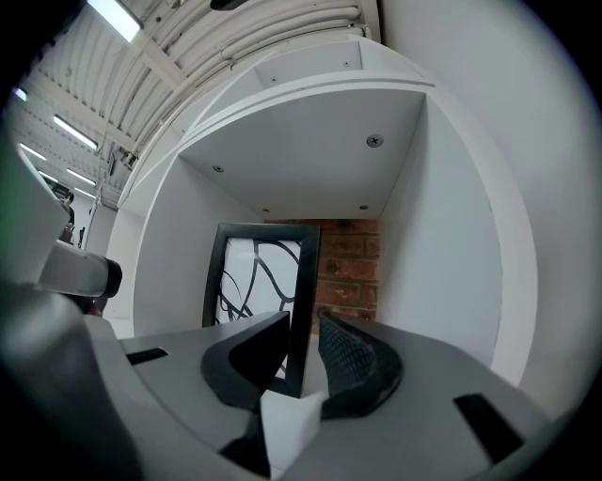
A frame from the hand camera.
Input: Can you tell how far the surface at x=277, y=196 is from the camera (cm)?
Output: Close to 22.8 cm.
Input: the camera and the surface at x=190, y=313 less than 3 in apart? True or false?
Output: false
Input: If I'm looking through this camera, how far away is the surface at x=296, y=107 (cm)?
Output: The surface at x=296, y=107 sits about 8.6 cm away.
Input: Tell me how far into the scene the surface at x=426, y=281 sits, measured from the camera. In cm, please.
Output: That's 8.4 cm.
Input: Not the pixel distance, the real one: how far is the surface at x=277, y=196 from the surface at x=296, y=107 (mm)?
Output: I get 149 mm.
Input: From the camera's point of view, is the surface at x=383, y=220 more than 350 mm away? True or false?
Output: false
